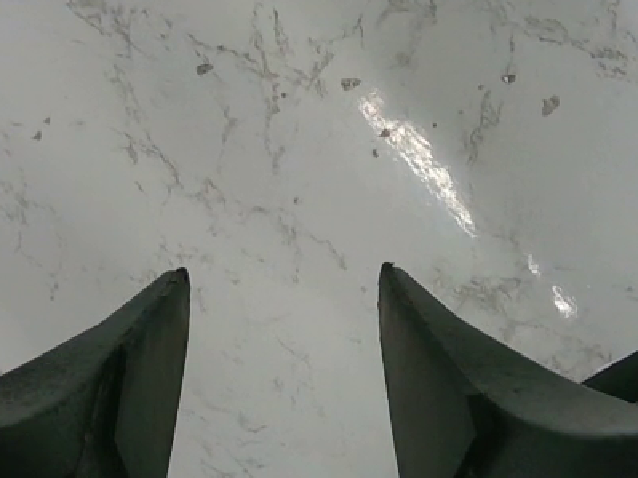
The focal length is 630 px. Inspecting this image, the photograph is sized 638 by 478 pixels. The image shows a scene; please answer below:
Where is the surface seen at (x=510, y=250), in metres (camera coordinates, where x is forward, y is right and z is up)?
(0.354, 0.106, -0.006)

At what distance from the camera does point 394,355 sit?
0.128 m

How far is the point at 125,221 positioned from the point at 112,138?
0.179ft

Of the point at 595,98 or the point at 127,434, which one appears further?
the point at 595,98

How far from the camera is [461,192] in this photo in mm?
349

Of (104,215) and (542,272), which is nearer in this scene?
(542,272)

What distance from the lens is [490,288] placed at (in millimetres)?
364

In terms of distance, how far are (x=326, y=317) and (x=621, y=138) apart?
19.3 centimetres

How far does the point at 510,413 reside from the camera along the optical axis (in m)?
0.067

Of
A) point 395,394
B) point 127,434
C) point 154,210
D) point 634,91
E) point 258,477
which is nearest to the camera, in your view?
point 127,434

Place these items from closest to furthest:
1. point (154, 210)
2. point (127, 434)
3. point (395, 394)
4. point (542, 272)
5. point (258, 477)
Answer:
point (127, 434)
point (395, 394)
point (542, 272)
point (154, 210)
point (258, 477)

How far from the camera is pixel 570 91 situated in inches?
12.56

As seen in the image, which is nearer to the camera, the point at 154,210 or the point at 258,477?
the point at 154,210

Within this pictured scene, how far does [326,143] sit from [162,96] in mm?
103

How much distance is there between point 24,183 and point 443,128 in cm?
27.3

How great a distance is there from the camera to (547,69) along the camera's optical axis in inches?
12.50

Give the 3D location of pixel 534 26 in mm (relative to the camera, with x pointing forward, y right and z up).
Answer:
(312, 108, 107)

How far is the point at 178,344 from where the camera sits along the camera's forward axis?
0.130 m

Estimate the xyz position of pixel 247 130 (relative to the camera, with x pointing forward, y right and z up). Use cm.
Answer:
(36.2, -4.2, 6.4)

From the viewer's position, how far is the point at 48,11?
1.187 feet

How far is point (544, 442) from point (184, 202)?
35.0 centimetres

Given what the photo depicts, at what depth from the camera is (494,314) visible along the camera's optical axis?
36.9cm

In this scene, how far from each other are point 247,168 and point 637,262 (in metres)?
0.221
